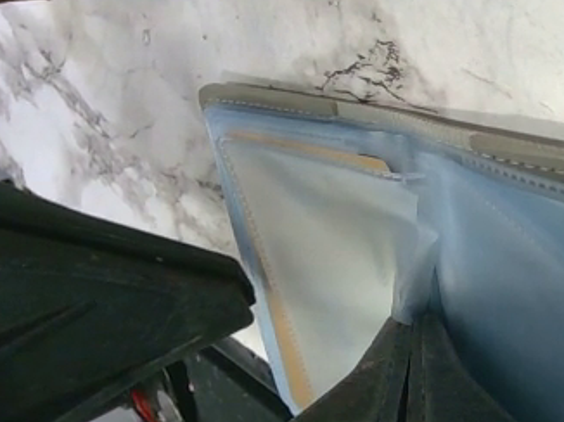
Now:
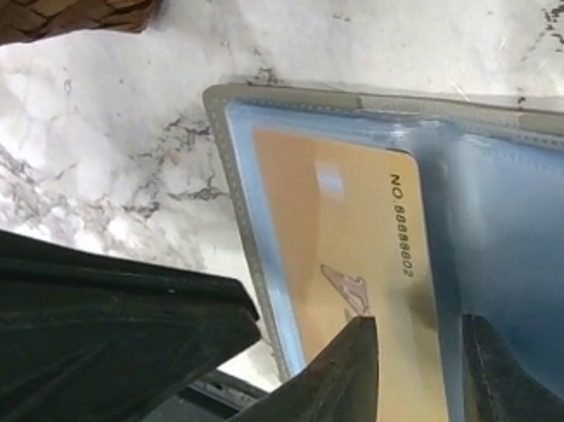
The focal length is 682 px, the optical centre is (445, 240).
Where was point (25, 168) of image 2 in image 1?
[100, 121]
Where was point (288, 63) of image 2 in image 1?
[418, 37]
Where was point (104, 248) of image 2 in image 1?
[175, 221]
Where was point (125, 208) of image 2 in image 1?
[199, 182]
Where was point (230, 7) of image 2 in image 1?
out of view
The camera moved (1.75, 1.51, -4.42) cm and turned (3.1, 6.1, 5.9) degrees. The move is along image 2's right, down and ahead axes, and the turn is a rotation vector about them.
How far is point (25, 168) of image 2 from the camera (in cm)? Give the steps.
Match in image 1: (100, 121)
Lens distortion: too large to triangulate
Depth ≈ 31.4 cm
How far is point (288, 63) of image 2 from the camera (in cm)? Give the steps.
Match in image 1: (418, 37)
Lens distortion: small
Corrected for the turn = (418, 37) rotated by (-3.1, -6.1, -5.9) degrees = (327, 82)
Disparity in x = 327 - 288 = 39 px
Pixels from centre = 327 - 445 = -118 px
Depth = (focal length * move right - pixels from centre * move ahead) / disparity = (682 * 1.75 - (-118) * (-4.42)) / 39 = (1193.5 - 521.56) / 39 = 671.94 / 39 = 17.2 cm
